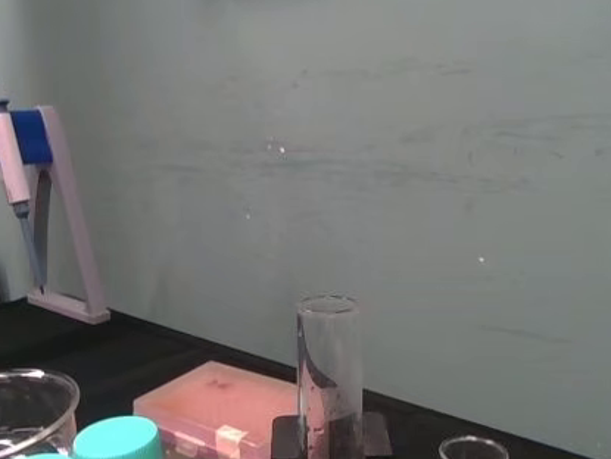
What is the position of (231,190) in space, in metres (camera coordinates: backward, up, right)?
(-1.004, 0.067, -0.128)

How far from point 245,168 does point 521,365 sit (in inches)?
20.54

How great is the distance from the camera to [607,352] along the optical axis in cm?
67.1

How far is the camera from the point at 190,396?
1.353 ft

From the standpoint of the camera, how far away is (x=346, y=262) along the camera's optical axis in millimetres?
881

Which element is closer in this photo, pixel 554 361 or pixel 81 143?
pixel 554 361

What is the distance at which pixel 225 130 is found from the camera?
98.3cm

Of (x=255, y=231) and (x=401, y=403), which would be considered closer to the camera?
(x=401, y=403)

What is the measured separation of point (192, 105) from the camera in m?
1.024

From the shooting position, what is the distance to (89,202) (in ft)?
4.244

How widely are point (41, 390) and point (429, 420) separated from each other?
12.00 inches

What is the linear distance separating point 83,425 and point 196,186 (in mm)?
623

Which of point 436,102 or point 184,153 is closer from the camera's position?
point 436,102

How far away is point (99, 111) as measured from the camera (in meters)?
1.201

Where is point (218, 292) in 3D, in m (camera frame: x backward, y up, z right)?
(-1.082, -0.117, -0.163)

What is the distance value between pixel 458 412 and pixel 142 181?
733 mm

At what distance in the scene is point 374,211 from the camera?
83.2 cm
